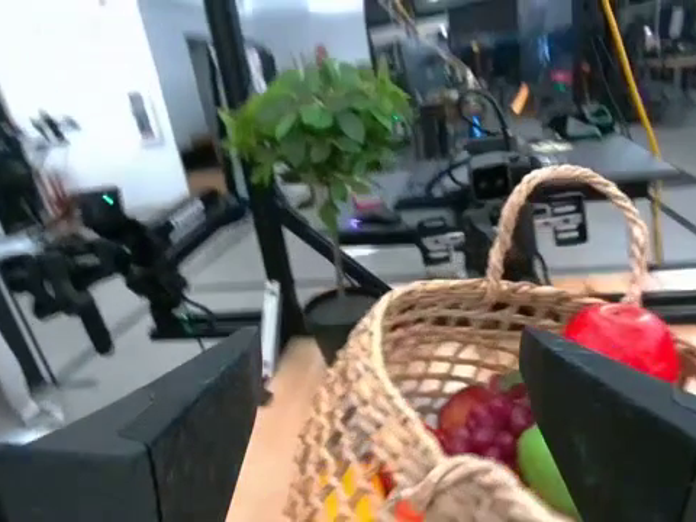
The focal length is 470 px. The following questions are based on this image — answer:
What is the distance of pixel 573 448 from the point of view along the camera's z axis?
0.09m

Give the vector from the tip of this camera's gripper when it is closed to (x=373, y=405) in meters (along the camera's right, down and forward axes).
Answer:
(0.003, 0.066, 0.169)

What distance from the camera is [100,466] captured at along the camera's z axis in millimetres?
50

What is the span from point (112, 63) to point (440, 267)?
17.971 feet

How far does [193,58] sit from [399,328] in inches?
223.49

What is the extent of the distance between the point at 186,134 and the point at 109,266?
5.21 metres

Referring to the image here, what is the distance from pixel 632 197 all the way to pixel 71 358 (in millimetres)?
2789

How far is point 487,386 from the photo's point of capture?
445mm

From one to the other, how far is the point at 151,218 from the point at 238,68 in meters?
0.33

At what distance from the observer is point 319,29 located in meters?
4.47

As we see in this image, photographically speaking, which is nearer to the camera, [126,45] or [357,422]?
[357,422]

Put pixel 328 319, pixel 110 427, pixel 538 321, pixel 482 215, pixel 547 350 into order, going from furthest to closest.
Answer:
pixel 328 319 > pixel 482 215 > pixel 538 321 > pixel 547 350 > pixel 110 427

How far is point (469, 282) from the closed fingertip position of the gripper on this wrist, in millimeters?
303

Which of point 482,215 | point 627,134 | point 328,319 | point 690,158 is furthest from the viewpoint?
point 690,158

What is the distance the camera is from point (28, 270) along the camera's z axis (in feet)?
2.20

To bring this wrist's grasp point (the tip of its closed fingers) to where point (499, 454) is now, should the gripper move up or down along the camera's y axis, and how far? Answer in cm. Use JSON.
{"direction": "down", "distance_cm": 13.6}

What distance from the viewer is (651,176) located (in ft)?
2.96

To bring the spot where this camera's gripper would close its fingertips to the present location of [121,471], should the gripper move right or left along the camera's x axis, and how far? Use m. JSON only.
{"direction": "left", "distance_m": 0.038}

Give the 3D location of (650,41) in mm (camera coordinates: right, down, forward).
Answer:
(3180, -2309, 4870)

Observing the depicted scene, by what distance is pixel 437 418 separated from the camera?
17.32 inches

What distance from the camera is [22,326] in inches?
85.82

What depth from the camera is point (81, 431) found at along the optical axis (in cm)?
6.1

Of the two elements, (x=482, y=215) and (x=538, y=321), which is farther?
(x=482, y=215)

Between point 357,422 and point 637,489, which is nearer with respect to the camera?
point 637,489

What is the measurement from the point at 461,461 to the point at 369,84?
1.411 feet

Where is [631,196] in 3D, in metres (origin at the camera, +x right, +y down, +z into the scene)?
(0.575, -0.131, 0.940)

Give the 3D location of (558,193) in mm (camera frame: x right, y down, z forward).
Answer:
(235, -75, 520)
